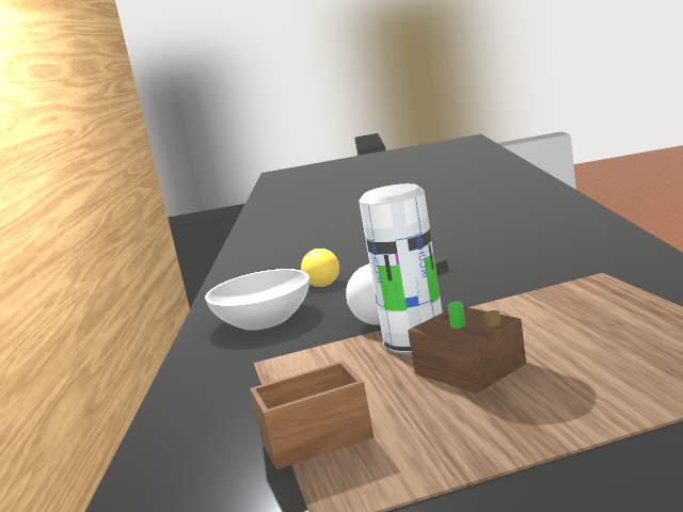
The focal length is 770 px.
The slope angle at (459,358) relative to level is 90 degrees.
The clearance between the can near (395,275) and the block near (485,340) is 0.016 metres.
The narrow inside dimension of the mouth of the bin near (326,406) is 0.036 metres.
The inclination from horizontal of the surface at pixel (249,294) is 52 degrees.
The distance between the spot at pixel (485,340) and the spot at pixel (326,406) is 0.128 metres.
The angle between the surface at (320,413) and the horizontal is 90 degrees.
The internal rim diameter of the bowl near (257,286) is 0.101 metres.
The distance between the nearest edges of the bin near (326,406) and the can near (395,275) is 0.095 metres.
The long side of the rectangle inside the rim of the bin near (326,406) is 0.062 metres.
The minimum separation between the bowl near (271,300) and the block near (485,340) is 0.181 metres.
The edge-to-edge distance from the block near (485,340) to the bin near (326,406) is 0.069 metres.
